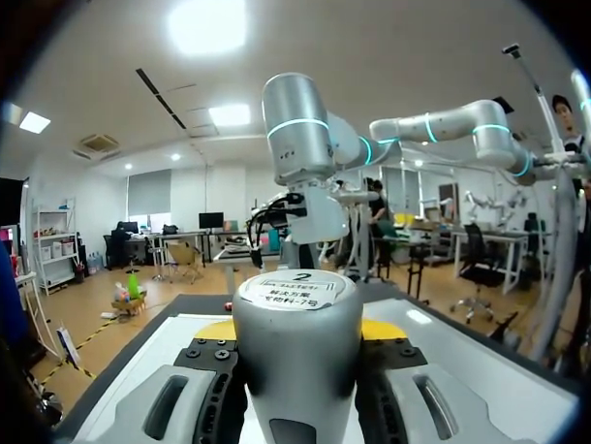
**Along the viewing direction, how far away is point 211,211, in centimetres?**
Looks like 468.3 cm.

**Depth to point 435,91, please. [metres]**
1.838 m.

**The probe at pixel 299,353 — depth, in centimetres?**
The probe at pixel 299,353 sits about 5.7 cm away.

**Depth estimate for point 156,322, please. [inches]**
About 13.9 in.

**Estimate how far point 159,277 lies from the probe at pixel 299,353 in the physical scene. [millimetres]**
They're about 4154 mm apart.

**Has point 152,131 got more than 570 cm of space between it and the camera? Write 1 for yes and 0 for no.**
0

